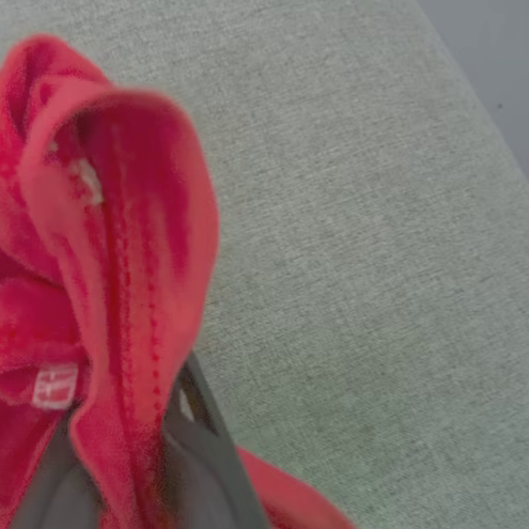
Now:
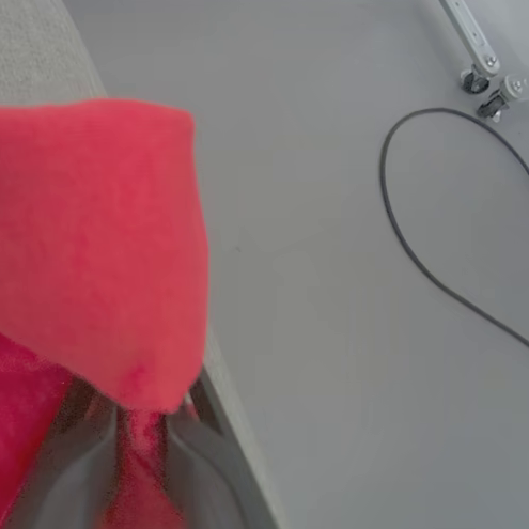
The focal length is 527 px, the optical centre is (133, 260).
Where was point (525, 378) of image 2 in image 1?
out of view
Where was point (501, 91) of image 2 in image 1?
out of view
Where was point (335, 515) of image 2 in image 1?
out of view
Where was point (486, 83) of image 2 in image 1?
out of view
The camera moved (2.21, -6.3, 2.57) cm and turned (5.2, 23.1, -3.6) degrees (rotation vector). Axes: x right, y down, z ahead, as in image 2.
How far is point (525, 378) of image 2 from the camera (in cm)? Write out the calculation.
Match in image 1: out of view, so can't triangulate
Depth ≈ 55.2 cm
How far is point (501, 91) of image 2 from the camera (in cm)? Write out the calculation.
Match in image 1: out of view, so can't triangulate
Depth ≈ 68.0 cm
